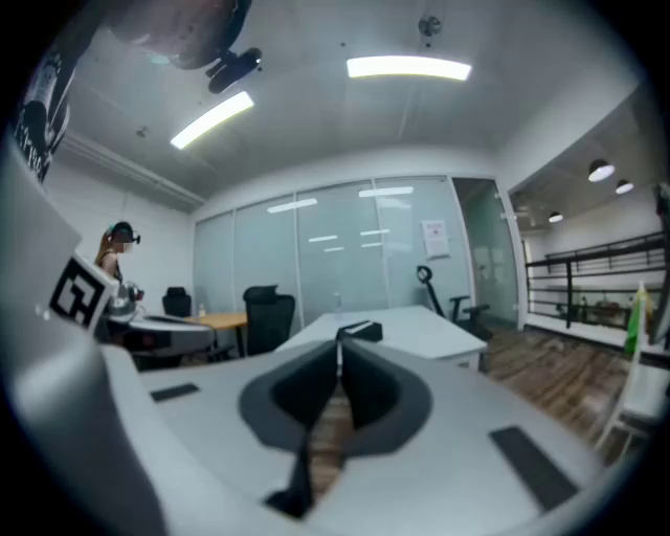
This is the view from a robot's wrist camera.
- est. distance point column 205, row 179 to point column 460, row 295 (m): 5.1
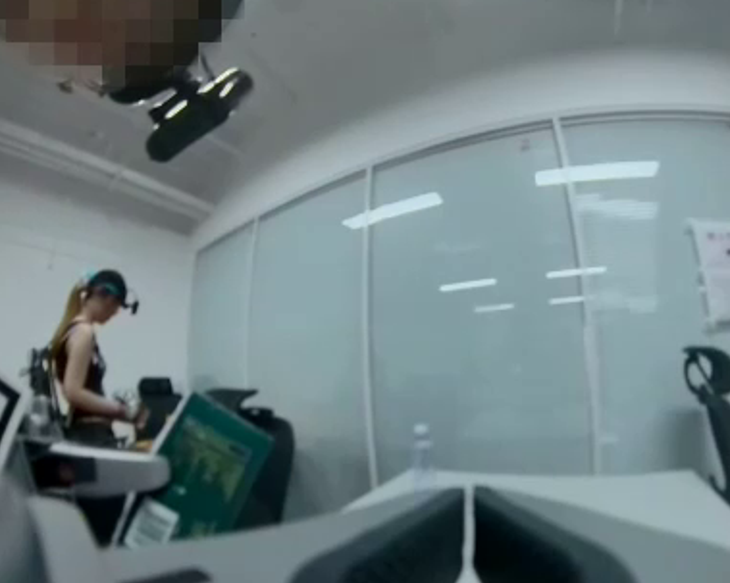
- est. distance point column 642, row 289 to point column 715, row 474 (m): 0.9
